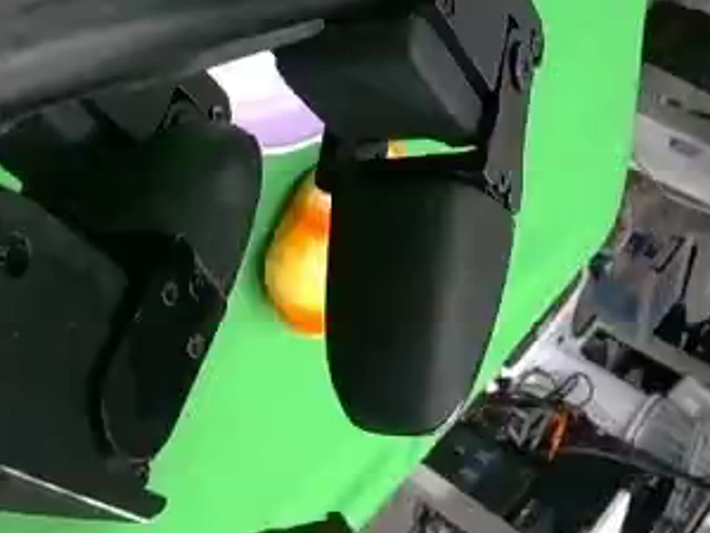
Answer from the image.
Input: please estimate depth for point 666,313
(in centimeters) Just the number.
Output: 321.0
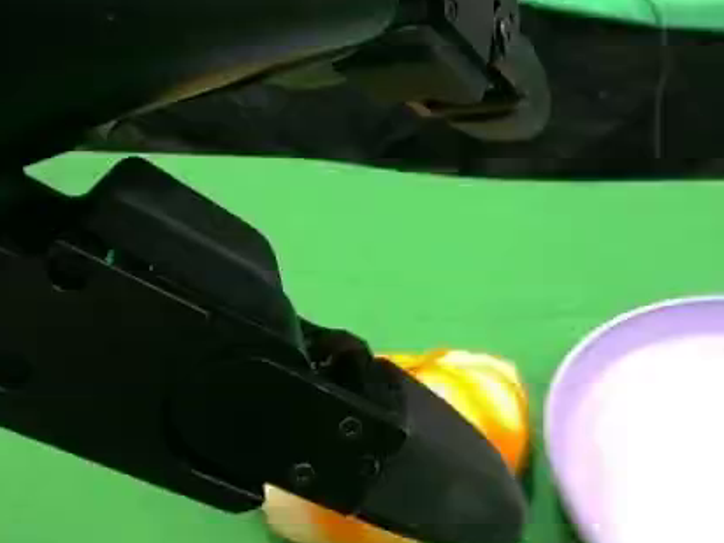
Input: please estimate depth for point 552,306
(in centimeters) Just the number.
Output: 35.8
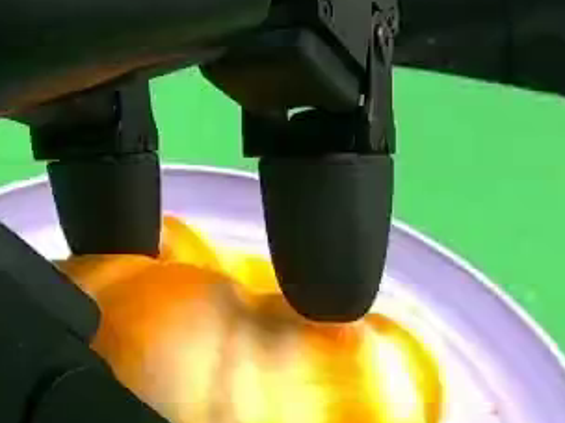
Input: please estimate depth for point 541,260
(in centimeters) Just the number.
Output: 29.9
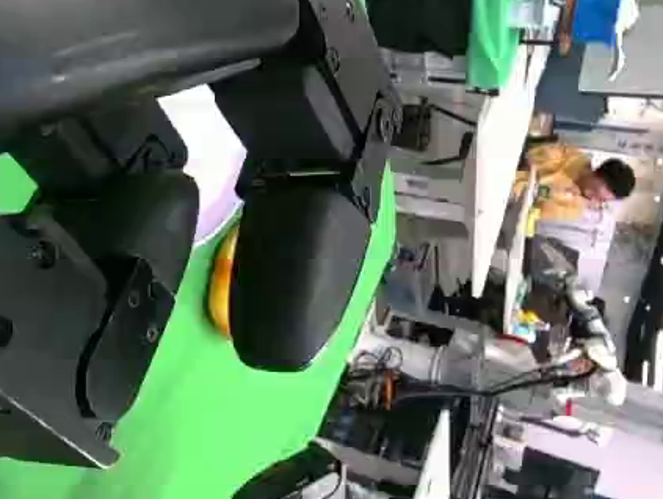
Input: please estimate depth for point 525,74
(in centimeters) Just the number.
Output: 156.9
